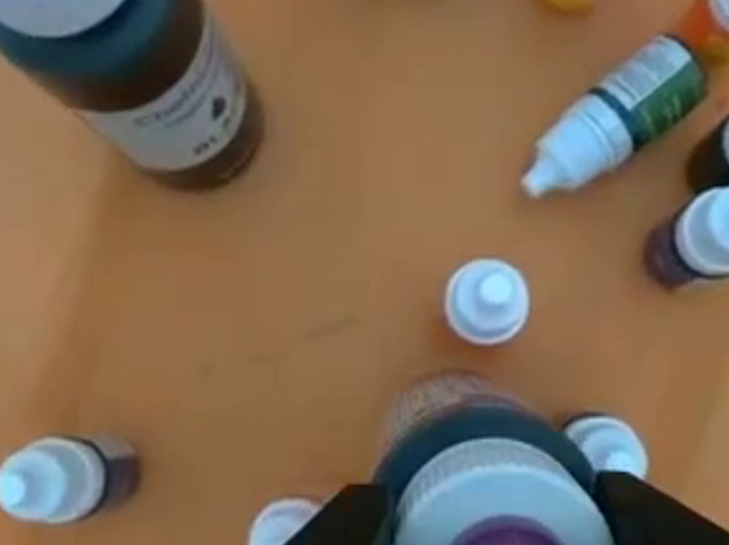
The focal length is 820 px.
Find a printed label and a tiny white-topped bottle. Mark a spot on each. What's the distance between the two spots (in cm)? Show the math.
Printed label: at (172, 132), depth ~ 15.8 cm
Tiny white-topped bottle: at (488, 288), depth ~ 15.8 cm
Offset in the image plane ~ 6.8 cm
Depth offset = 15.8 - 15.8 = 0.0 cm
Distance = sqrt(offset in the image plane**2 + depth offset**2) = sqrt(6.8**2 + 0.0**2) = 6.8 cm
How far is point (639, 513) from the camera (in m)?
0.091
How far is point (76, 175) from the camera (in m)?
0.201
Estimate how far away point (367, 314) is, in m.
0.199
